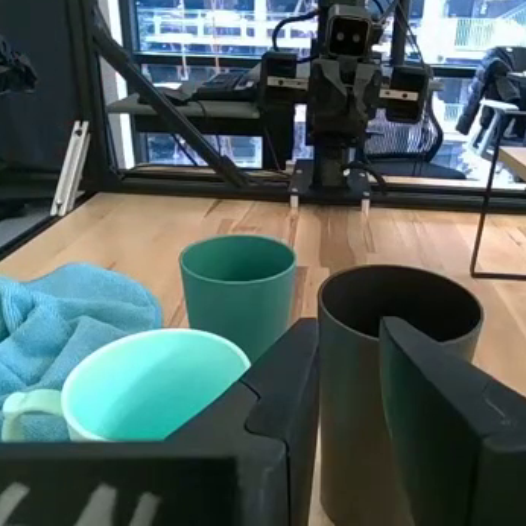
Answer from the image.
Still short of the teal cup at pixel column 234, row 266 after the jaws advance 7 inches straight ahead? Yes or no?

Yes.

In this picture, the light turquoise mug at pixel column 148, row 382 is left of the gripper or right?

left

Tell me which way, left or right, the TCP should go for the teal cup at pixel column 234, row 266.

left

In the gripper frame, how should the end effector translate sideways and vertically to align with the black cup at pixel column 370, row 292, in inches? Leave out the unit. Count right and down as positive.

(+0.9, +2.2)

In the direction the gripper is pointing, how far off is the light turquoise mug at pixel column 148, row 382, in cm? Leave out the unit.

13.3

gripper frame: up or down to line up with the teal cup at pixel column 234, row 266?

down

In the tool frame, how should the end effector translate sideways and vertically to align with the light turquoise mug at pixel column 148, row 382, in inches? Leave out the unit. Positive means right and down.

(-3.9, +4.2)

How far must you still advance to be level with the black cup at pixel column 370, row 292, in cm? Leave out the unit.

14.6

